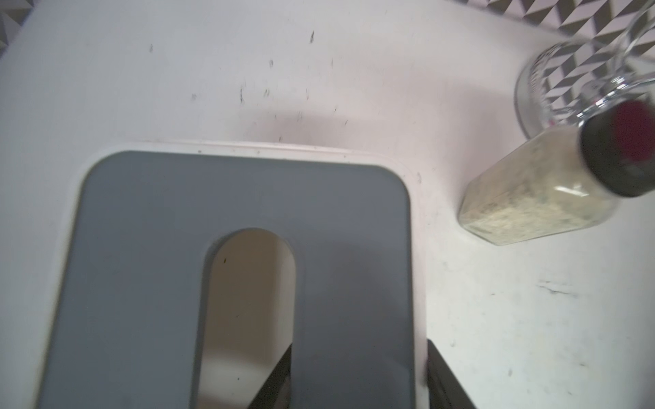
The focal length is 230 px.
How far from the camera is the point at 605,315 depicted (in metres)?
0.204

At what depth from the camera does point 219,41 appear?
244 mm

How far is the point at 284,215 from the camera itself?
0.299 feet

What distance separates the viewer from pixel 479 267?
0.207 meters

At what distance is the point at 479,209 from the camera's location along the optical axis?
19.3cm

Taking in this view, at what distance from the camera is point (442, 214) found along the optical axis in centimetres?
21.7

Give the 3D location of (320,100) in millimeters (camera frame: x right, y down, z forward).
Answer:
(-23, -113, 237)

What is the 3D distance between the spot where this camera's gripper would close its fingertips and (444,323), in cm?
13.5

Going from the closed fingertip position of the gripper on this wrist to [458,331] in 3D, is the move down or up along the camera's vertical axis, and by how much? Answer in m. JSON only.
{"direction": "down", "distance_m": 0.040}

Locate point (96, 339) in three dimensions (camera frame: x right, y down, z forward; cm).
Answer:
(-9.1, 4.2, 8.4)

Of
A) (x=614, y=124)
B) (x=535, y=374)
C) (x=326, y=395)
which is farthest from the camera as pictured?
(x=535, y=374)

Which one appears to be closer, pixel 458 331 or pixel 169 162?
pixel 169 162

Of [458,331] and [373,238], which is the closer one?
[373,238]

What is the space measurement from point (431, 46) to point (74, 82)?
37.6 centimetres

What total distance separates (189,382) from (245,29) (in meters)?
0.304

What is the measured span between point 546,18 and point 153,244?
0.453 meters

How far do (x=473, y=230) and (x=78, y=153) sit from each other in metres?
0.365

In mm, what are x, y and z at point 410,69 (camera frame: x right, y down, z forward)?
(78, -157, 263)

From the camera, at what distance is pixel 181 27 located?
24.4 centimetres

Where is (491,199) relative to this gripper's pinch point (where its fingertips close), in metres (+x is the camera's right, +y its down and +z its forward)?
(0.116, -0.063, 0.085)

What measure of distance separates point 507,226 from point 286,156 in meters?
0.176

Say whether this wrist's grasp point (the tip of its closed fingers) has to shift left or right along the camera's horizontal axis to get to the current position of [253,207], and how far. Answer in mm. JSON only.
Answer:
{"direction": "left", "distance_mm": 35}

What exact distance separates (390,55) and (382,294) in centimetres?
27.2

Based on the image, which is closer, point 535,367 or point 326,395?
point 326,395

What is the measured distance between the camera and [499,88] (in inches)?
10.55

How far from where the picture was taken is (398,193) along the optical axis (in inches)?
3.73

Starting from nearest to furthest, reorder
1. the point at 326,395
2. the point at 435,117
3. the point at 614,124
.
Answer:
the point at 326,395 → the point at 614,124 → the point at 435,117
